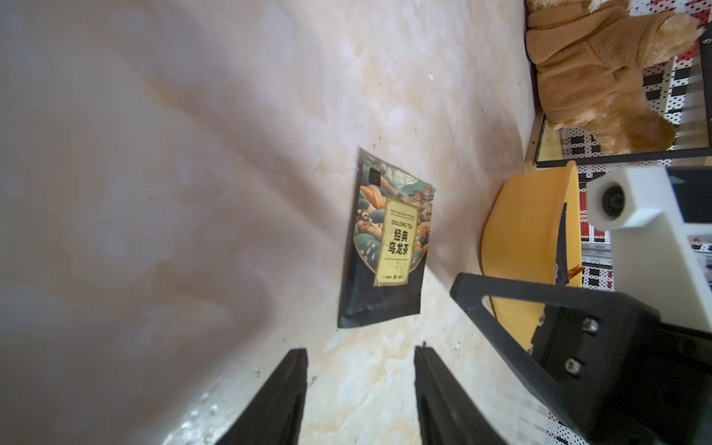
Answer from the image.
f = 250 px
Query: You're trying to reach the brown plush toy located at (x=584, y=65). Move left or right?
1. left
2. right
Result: 2
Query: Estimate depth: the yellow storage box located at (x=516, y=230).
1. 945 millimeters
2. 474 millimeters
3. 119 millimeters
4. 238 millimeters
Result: 4
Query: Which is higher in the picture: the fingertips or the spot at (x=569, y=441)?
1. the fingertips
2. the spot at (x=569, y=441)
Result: 1
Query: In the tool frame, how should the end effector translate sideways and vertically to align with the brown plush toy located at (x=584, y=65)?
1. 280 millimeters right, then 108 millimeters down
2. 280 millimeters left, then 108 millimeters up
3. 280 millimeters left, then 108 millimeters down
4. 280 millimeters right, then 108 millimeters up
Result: 4
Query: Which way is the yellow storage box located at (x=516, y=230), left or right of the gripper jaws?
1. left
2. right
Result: 2
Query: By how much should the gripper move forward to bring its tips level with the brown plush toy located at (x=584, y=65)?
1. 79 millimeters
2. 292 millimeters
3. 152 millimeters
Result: 2
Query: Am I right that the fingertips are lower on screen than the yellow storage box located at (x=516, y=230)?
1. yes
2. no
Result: 1
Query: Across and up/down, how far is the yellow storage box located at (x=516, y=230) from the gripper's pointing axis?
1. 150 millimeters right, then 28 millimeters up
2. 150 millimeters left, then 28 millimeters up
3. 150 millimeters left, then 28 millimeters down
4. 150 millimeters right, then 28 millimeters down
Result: 4
